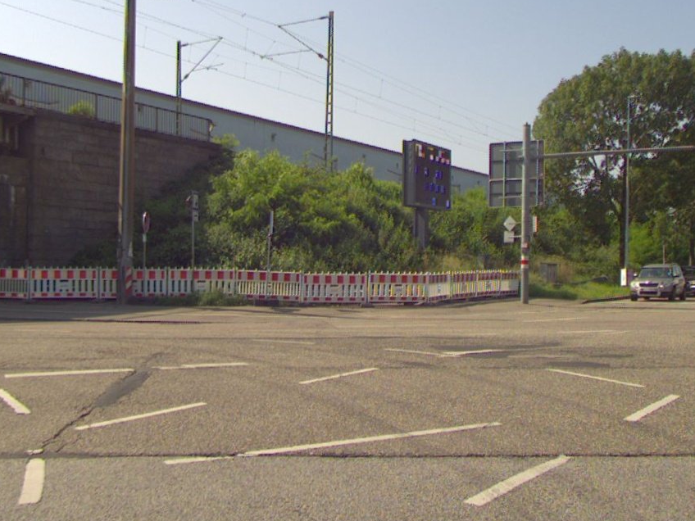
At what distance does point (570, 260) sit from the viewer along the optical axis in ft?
161

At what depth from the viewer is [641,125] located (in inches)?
1765

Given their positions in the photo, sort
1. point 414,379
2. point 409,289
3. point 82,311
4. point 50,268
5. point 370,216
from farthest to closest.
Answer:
point 370,216
point 409,289
point 50,268
point 82,311
point 414,379

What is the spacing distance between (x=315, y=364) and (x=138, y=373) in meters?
2.22

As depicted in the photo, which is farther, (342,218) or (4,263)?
(342,218)

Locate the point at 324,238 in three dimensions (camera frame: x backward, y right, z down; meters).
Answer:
(-30.20, -0.89, -0.79)

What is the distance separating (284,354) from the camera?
443 inches

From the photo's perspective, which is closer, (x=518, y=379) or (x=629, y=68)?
(x=518, y=379)

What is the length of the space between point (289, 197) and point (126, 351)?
19917 mm

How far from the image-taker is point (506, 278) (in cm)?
3348

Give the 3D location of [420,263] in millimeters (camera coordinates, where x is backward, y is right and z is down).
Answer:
(-32424, 2865, 110)

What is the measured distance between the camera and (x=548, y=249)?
51.4 m

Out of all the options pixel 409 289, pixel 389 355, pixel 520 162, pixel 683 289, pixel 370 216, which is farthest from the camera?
pixel 683 289

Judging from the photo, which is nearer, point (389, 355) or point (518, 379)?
point (518, 379)

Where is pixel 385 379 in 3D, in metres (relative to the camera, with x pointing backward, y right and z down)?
(-9.00, 0.41, 1.26)

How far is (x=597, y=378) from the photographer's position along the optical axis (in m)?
9.28

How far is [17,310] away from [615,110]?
4011 cm

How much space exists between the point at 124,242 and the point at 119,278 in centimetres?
113

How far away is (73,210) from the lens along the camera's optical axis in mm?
28648

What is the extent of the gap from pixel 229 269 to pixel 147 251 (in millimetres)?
4095

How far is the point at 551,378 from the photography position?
30.3ft

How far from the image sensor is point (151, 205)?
29146mm

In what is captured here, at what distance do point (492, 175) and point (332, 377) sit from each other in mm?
23463
